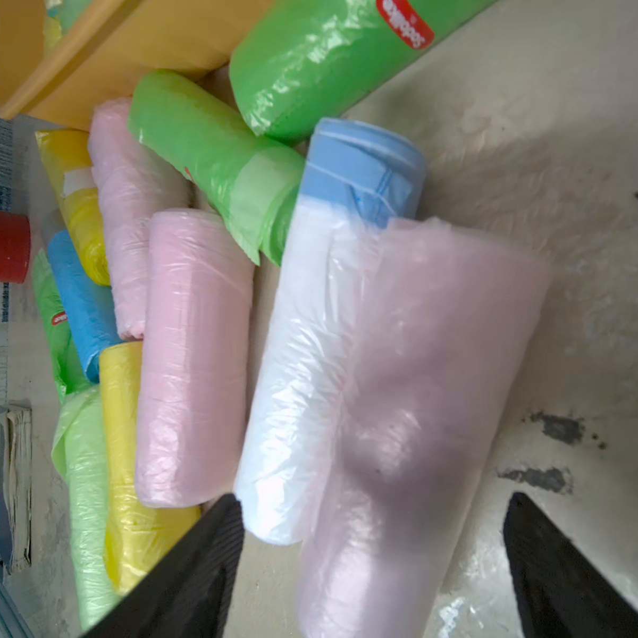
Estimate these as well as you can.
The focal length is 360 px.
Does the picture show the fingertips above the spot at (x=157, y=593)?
yes
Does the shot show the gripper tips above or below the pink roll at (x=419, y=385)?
below
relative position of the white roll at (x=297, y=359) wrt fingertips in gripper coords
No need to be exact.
1 inch to the left, 1 inch up, 2 inches forward
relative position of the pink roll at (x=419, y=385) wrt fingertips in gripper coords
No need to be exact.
0 inches to the right, 1 inch up, 1 inch forward
